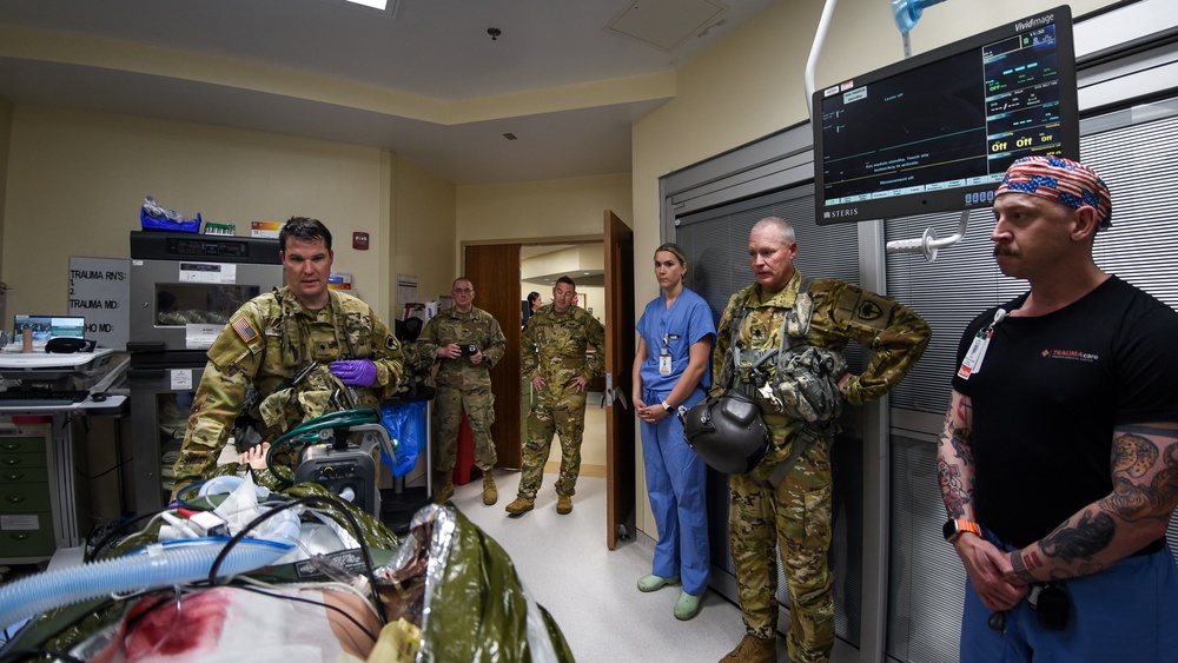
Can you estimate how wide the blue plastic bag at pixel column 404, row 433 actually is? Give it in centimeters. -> Something like 23.8 centimeters.
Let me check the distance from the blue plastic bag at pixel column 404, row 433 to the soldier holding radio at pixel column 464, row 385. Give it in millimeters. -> That's roughly 888 millimeters.
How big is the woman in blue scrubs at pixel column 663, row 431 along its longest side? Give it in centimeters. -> Around 190.8 centimeters, longest side.
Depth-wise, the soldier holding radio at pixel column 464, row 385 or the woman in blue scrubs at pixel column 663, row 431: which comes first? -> Going with the woman in blue scrubs.
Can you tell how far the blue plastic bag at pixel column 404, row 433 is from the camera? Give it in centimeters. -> Maybe 317.9 centimeters.
